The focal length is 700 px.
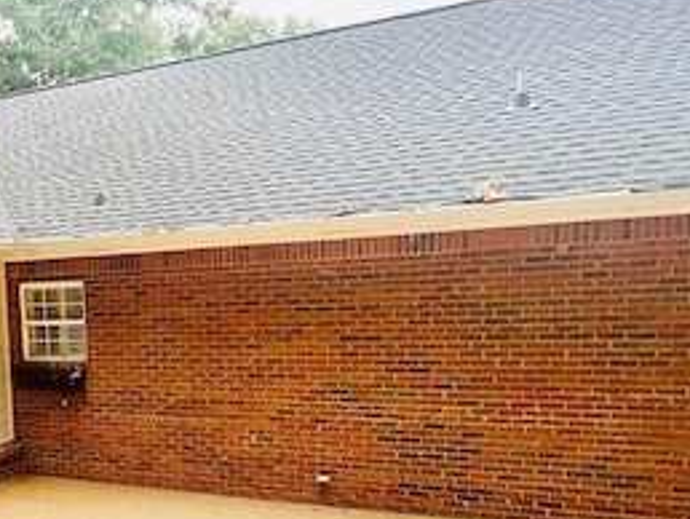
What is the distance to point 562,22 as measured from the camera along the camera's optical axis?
25.7ft

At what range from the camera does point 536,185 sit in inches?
224

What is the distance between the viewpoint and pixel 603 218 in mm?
5811

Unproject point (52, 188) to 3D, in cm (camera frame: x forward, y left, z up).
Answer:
(707, 313, 79)

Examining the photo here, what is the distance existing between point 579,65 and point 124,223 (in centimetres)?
418

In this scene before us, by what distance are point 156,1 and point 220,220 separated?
1693cm

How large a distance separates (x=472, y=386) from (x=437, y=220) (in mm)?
1406

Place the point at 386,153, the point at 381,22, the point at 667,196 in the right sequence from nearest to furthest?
the point at 667,196, the point at 386,153, the point at 381,22

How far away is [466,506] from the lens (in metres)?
6.01

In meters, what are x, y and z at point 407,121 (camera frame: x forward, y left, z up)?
(6.86, -0.44, 1.19)

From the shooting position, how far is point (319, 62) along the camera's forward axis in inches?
326

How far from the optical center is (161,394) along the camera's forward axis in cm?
647

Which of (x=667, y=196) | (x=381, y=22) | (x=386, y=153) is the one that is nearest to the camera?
(x=667, y=196)

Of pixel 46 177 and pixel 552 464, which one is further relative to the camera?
pixel 46 177

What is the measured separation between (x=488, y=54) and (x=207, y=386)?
417 centimetres

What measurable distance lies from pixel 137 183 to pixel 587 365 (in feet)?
13.8

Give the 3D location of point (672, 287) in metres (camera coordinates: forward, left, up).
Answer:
(5.83, -2.17, -0.26)

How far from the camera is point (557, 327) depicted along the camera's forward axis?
19.5ft

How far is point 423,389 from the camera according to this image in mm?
6124

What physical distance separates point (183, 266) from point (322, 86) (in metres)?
2.56

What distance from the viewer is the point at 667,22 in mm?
7432

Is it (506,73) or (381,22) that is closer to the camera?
(506,73)
